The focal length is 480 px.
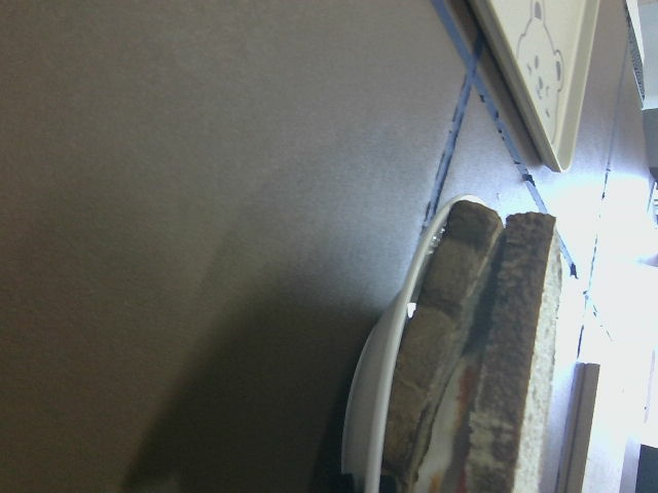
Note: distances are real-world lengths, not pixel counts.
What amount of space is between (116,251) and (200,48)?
6.4 centimetres

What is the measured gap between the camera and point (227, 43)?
146 millimetres

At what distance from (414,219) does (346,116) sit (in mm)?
71

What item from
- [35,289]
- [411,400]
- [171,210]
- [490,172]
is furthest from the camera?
[490,172]

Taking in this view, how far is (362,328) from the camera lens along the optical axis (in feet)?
0.69

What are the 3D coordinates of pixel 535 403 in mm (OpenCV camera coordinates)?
(66, 49, 153)

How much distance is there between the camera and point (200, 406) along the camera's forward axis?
14.6 cm

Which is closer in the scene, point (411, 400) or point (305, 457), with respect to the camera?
point (411, 400)

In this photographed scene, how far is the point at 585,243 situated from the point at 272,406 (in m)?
0.48

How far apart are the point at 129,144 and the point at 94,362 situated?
0.06 m

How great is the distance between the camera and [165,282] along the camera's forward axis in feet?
0.44

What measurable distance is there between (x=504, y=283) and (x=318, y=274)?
0.223ft

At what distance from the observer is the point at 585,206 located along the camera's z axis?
20.75 inches

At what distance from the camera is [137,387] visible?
0.13 meters

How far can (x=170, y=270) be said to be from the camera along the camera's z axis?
13.6 centimetres

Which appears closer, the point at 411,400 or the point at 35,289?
the point at 35,289

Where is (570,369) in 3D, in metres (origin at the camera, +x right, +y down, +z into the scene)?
(0.259, 0.129, 0.513)

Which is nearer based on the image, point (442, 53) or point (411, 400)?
point (411, 400)

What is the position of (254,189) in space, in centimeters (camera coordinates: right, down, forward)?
(-2.5, -2.0, 15.8)

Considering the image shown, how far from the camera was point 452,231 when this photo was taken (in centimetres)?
18.3

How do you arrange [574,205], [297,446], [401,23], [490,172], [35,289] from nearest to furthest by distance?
[35,289]
[297,446]
[401,23]
[490,172]
[574,205]

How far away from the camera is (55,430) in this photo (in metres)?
0.11

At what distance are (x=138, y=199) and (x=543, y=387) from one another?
5.66 inches
